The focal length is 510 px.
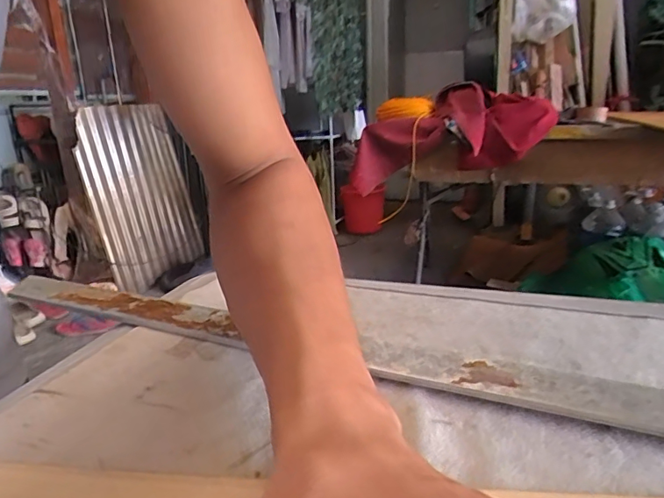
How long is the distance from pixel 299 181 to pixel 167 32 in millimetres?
112

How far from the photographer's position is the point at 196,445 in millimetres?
244

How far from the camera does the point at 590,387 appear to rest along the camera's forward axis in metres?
0.262

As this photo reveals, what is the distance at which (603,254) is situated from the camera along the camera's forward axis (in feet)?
6.899

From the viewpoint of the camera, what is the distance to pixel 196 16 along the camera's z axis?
0.244 meters

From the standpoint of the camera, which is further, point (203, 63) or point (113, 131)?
point (113, 131)

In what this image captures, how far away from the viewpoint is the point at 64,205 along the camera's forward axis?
100.20 inches

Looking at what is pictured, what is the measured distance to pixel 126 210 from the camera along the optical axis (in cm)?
253.3

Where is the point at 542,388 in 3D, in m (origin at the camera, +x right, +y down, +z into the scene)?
(0.110, 0.073, 0.264)

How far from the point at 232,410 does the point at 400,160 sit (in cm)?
169.5

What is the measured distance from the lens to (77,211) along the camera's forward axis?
252.9 centimetres

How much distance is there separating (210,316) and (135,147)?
2.557 m

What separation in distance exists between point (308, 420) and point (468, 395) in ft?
0.421

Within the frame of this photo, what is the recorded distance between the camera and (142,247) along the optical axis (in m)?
2.601

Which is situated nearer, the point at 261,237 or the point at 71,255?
the point at 261,237

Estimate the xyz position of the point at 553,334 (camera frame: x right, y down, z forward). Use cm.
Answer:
(14.6, 5.6, 33.2)

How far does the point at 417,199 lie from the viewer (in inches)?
95.06

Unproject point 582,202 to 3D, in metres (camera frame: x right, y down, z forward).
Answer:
(1.264, -0.236, 2.551)

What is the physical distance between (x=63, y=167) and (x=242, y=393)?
2589 mm

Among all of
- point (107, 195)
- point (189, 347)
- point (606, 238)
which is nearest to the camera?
point (189, 347)

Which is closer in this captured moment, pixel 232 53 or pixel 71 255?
pixel 232 53

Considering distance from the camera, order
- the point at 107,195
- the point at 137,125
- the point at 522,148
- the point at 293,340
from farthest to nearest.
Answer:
the point at 137,125
the point at 107,195
the point at 522,148
the point at 293,340
